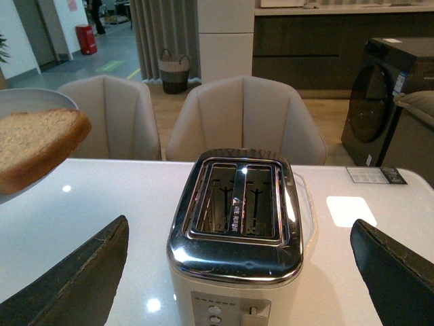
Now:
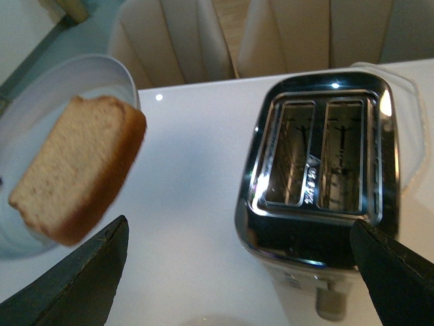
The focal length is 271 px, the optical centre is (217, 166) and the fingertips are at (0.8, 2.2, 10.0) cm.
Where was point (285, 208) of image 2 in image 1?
[214, 234]
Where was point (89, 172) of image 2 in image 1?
[44, 141]
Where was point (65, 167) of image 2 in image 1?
[10, 145]
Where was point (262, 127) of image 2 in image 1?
[194, 178]
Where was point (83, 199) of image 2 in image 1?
[37, 155]
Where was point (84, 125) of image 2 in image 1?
[31, 124]
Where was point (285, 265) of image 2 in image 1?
[212, 284]
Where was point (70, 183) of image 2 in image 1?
[18, 150]
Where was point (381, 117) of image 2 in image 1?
[284, 177]
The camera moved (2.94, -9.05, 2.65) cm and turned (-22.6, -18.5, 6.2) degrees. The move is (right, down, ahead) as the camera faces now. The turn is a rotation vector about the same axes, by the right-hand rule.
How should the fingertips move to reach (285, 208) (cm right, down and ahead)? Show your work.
Same point in image 1: (214, 234)
Lens distortion: small
Corrected for the turn = (214, 234) rotated by (22.6, 18.5, -6.2) degrees = (306, 120)
Shift in y = 120 - 208 = -88 px
Pixels from centre = 120 - 166 = -46 px
Depth = (focal length × move down - pixels from centre × move ahead) / shift = (271 × (-9.05) - (-46) × 2.65) / (-88) = (-2452.55 - (-121.9)) / (-88) = -2330.65 / (-88) = 26.5 cm
Right of the camera = (x - centre x) × depth / focal length = (285 - 217) × 26.5 / 271 = 6.6 cm
Down from the camera = (y - centre y) × depth / focal length = (208 - 166) × 26.5 / 271 = 4.1 cm
Offset = (right, down, depth) - fingertips = (6.6, 4.1, 26.5) - (0.8, 2.2, 10.0) = (5.8, 1.9, 16.5) cm
Is that point where the fingertips would close? no
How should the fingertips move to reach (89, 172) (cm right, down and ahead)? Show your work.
Same point in image 1: (44, 141)
Lens distortion: small
Corrected for the turn = (44, 141) rotated by (22.6, 18.5, -6.2) degrees = (132, 49)
Shift in y = 49 - 172 = -123 px
Pixels from centre = 49 - 166 = -117 px
Depth = (focal length × move down - pixels from centre × move ahead) / shift = (271 × (-9.05) - (-117) × 2.65) / (-123) = (-2452.55 - (-310.05)) / (-123) = -2142.5 / (-123) = 17.4 cm
Right of the camera = (x - centre x) × depth / focal length = (89 - 217) × 17.4 / 271 = -8.2 cm
Down from the camera = (y - centre y) × depth / focal length = (172 - 166) × 17.4 / 271 = 0.4 cm
Offset = (right, down, depth) - fingertips = (-8.2, 0.4, 17.4) - (0.8, 2.2, 10.0) = (-9.0, -1.8, 7.4) cm
Is that point where the fingertips would close? no
